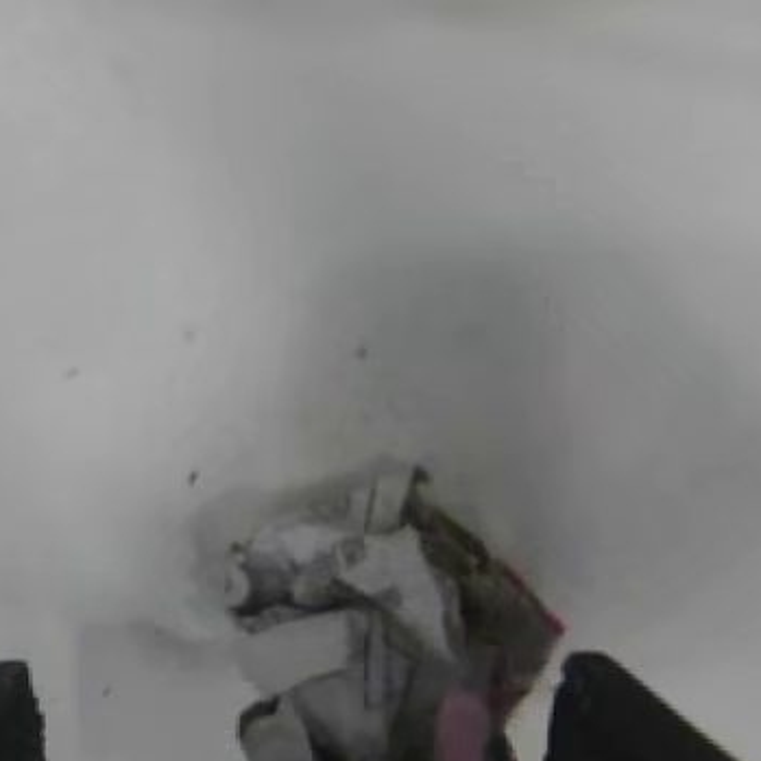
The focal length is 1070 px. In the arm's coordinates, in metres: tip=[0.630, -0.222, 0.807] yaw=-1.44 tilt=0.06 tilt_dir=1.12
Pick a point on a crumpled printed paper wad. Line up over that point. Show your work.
Crumpled printed paper wad: pixel (371, 714)
Where the gripper would land: (288, 688)
Gap right in the picture ≈ 0.008 m
Gap up in the picture ≈ 0.008 m, after correcting for the viewing angle (in raw pixels, the point is below the landing spot)
Picture right, in the arm's axes = (cos(yaw), sin(yaw)) = (cos(-1.44), sin(-1.44)) = (0.130, -0.991)
Picture up, in the arm's axes = (-sin(yaw), cos(yaw)) = (0.991, 0.130)
Move = gap right × picture right + gap up × picture up = 0.008 × (0.130, -0.991) + 0.008 × (0.991, 0.130) = (0.009, -0.007) m
Target = tip + move = (0.630, -0.222) + (0.009, -0.007) = (0.639, -0.229) m
Length of the move = √(0.009² + (-0.007)²) = 0.011 m
Lined up before moving (within 0.02 m)? 0.011 < 0.02, so yes
